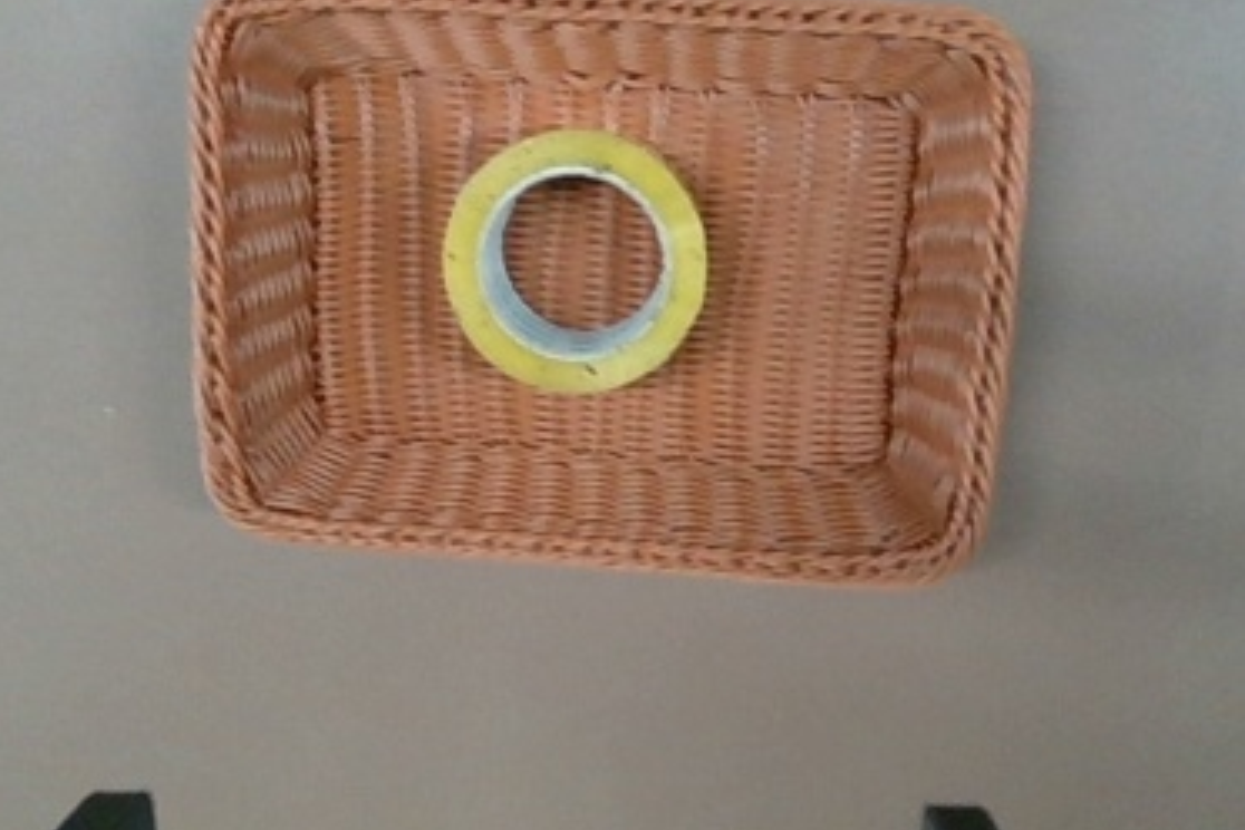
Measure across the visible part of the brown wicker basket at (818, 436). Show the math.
Real span ≈ 34.4 cm
Opposite edges: (196, 251), (1011, 301)
Apparent span = sqrt((1011 - 196)^2 + (301 - 251)^2) = 817 px
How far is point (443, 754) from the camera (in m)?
0.660
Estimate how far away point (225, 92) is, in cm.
54.2
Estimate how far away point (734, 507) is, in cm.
59.6
